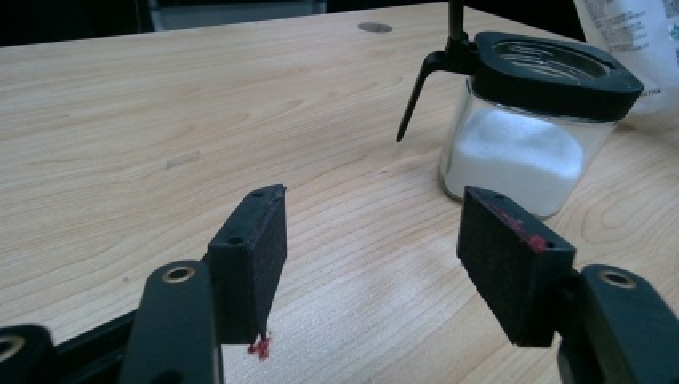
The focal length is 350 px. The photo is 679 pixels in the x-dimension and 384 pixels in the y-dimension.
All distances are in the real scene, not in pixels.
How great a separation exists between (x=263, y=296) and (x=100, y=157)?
0.204m

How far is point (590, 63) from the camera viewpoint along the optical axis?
0.185 m

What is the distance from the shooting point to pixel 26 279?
154mm

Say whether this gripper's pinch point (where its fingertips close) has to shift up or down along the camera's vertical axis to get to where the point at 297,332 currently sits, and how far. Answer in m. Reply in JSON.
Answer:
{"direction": "down", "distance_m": 0.051}

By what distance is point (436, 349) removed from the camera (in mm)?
142

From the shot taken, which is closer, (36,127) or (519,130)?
(519,130)

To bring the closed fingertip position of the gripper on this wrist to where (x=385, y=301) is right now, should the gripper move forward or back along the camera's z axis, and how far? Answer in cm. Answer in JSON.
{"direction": "forward", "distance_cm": 4.4}

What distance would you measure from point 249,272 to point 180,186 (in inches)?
6.21

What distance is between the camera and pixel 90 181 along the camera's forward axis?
8.06 inches

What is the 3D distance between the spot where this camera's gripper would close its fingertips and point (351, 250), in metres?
0.069

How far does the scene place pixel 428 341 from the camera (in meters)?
0.144

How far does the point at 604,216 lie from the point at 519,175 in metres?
0.073

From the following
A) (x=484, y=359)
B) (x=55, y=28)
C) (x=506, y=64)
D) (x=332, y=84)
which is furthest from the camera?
(x=55, y=28)

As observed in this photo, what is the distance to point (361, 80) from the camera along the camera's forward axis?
1.121 ft

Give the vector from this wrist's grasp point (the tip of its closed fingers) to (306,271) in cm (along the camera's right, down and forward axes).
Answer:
(-2.6, 3.0, 5.4)

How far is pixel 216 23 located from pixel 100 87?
55.65 inches

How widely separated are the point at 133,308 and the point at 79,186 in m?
0.099

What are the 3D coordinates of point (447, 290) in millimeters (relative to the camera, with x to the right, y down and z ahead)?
(51, 46, 164)

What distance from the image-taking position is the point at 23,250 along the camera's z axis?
165mm

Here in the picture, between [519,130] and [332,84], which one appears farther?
[332,84]

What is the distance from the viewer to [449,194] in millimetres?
216

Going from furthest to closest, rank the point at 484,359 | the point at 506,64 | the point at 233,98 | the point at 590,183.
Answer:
1. the point at 233,98
2. the point at 590,183
3. the point at 506,64
4. the point at 484,359

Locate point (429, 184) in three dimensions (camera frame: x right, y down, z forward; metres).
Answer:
(0.058, -0.005, 0.224)

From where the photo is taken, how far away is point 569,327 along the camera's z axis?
66 mm

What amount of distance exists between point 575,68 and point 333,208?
156 mm

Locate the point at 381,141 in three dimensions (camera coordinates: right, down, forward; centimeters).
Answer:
(3.1, -3.8, 26.0)
